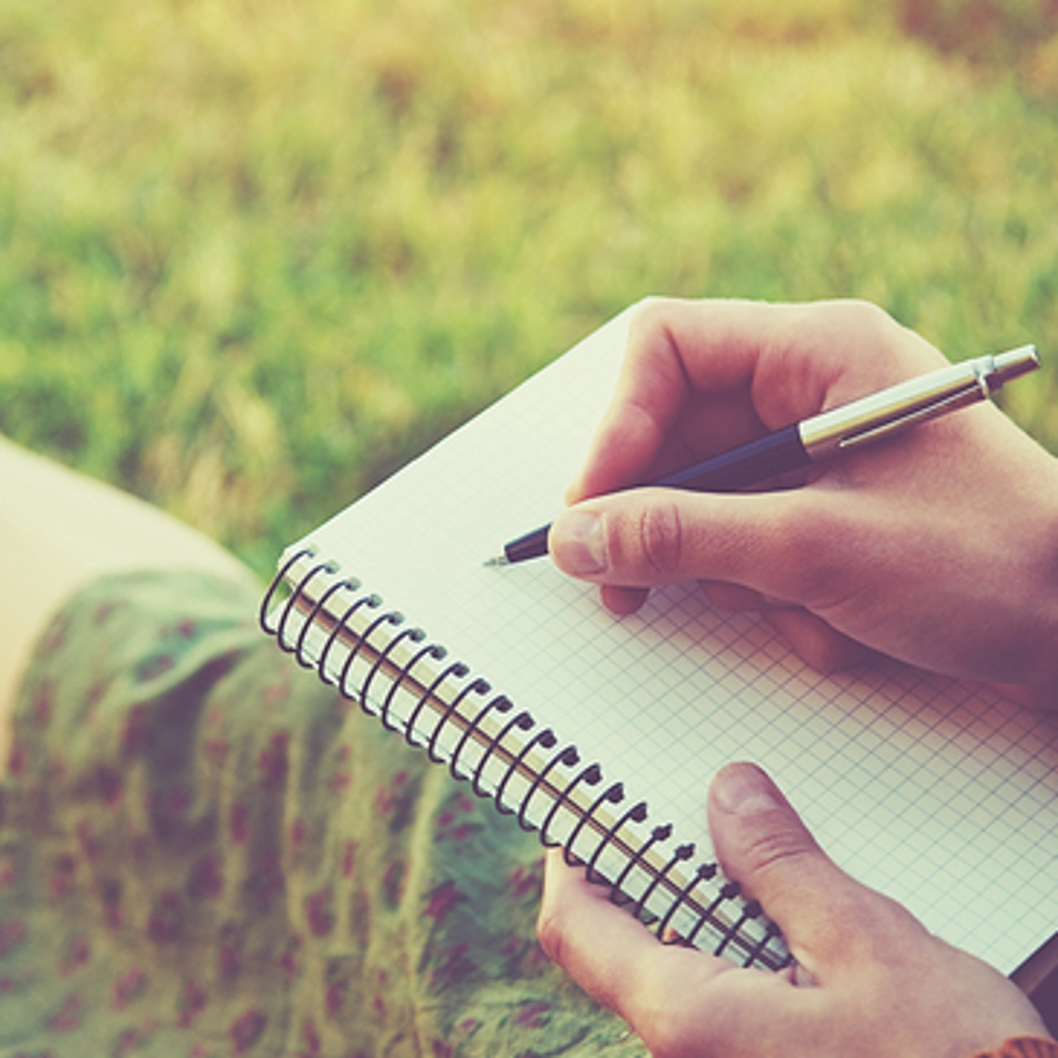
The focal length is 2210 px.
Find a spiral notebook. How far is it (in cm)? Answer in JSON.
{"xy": [688, 711], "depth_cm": 47.7}
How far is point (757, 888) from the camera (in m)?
0.44
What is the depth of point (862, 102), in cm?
105.6
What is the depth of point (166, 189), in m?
1.02
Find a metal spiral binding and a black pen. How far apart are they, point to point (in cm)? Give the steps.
Metal spiral binding: at (508, 757), depth ≈ 46.8 cm
Black pen: at (827, 433), depth ≈ 47.5 cm
Difference across the image ≈ 9.8 cm
Depth difference = 47.5 − 46.8 = 0.7 cm
Straight-line distance = √(difference across the image² + depth difference²) = √(9.8² + 0.7²) = 9.8 cm
